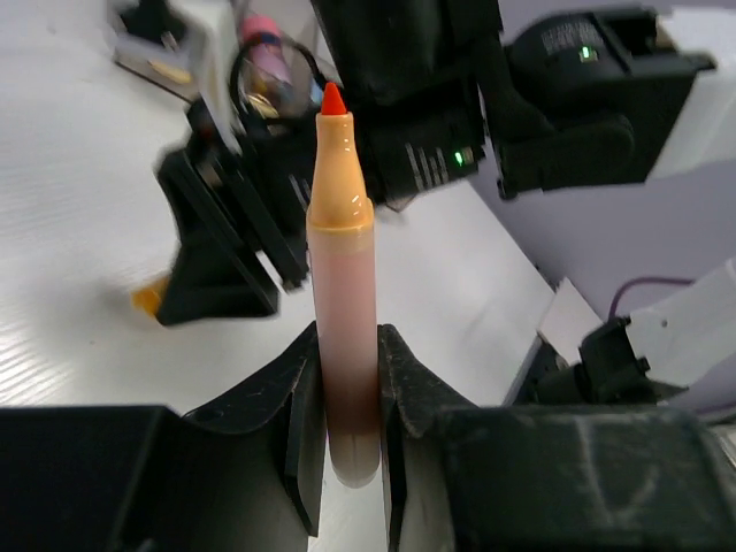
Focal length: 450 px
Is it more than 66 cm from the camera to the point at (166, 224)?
No.
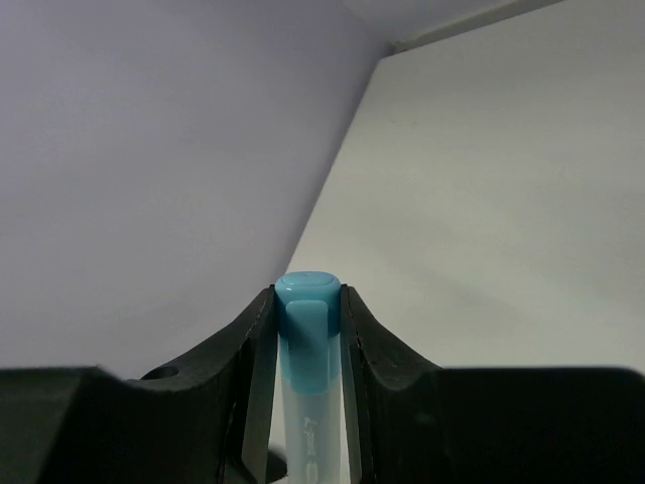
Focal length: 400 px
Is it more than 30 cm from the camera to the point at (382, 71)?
Yes.
